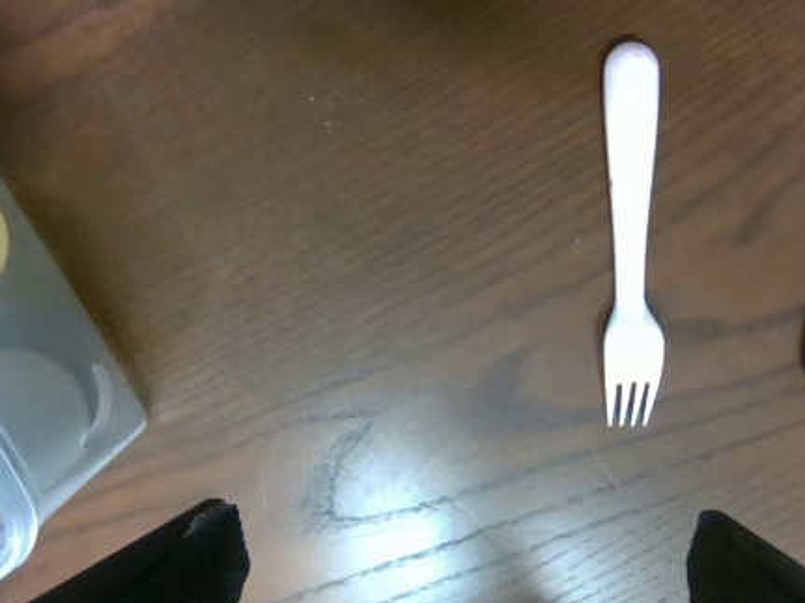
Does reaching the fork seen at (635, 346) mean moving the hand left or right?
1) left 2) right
2
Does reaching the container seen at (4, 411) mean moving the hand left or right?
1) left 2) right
1
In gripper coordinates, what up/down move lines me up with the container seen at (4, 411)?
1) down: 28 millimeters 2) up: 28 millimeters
1
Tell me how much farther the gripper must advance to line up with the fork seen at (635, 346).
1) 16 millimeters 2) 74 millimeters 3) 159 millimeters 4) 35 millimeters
3
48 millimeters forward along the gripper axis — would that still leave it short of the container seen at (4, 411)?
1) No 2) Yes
2
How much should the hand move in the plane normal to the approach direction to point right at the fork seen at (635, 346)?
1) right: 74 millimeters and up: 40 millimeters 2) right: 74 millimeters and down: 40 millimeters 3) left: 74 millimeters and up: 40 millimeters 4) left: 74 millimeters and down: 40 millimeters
2
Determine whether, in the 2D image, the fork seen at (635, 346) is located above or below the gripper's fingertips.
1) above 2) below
1
